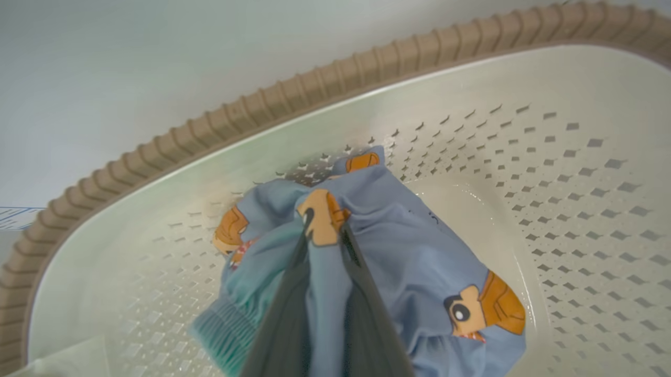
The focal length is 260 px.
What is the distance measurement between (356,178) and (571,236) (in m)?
0.145

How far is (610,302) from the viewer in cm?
14.4

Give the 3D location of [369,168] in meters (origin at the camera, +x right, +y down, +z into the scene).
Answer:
(0.017, -0.007, 0.121)

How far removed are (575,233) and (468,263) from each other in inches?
3.85

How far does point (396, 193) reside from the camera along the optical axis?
0.120 metres

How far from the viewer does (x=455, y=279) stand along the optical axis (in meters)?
0.105

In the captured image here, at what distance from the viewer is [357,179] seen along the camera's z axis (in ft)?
0.386

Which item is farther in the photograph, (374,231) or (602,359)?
(602,359)

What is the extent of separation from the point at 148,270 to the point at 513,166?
218mm

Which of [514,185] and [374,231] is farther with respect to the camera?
[514,185]

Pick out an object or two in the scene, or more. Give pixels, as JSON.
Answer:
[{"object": "cream basket", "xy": [314, 88]}]

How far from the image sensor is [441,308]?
103 millimetres

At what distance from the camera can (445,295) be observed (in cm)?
10.4

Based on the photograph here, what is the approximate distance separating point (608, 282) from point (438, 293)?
0.124 m

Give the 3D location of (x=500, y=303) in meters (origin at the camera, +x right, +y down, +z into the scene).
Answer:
(0.070, 0.051, 0.107)

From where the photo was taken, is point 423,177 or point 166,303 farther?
point 423,177

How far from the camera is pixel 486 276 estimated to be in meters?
0.110

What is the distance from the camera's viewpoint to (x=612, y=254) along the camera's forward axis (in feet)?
0.441
